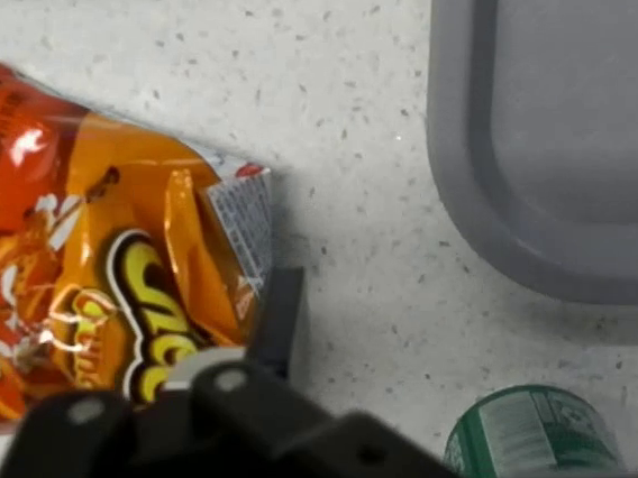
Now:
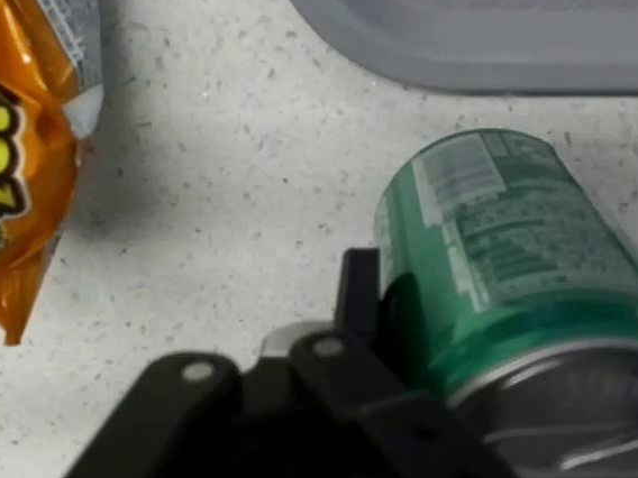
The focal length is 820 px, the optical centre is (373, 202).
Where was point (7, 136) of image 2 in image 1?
hidden
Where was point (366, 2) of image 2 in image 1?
[522, 221]
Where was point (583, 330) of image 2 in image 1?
out of view
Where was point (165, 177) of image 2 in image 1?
[311, 374]
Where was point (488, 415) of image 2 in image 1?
out of view
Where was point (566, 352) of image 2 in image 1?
out of view
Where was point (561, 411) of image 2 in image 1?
out of view
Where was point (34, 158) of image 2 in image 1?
hidden
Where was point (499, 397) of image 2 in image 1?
out of view
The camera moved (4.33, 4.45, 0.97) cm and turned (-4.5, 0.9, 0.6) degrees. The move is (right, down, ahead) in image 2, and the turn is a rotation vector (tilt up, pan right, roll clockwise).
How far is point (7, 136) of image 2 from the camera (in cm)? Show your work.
Match in image 1: hidden, so can't triangulate
Depth ≈ 19.7 cm
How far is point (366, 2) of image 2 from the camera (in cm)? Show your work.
Match in image 1: (522, 221)
Lens distortion: small
Corrected for the turn = (522, 221) rotated by (4.5, -0.9, -0.6) degrees = (509, 155)
Disparity in y = 155 - 2 = 153 px
Pixels from centre = 155 - 202 = -47 px
Depth = (focal length · move down - pixels from centre · move ahead) / disparity = (820 · 4.45 - (-47) · 0.97) / 153 = (3649 - (-45.59)) / 153 = 3694.59 / 153 = 24.1 cm
